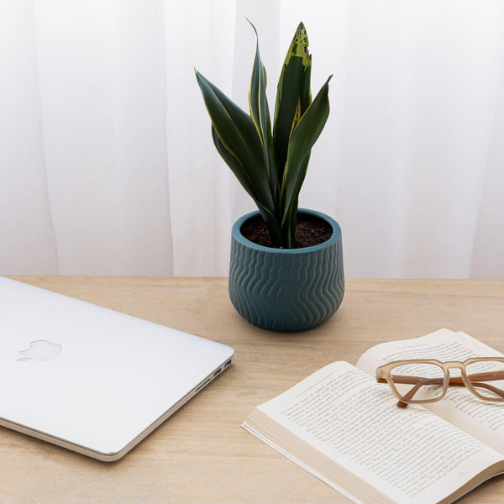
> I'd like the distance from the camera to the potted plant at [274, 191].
~1.071 m
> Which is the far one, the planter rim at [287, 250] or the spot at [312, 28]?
the spot at [312, 28]
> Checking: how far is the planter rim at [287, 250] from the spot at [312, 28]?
~0.474 m
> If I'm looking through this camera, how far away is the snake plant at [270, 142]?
~1.075 m
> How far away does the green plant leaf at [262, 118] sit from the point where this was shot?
~1.055 m
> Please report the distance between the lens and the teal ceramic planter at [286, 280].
~1.050 m
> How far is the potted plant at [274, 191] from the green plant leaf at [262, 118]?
~0.084 m
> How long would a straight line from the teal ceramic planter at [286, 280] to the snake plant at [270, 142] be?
~0.162 m
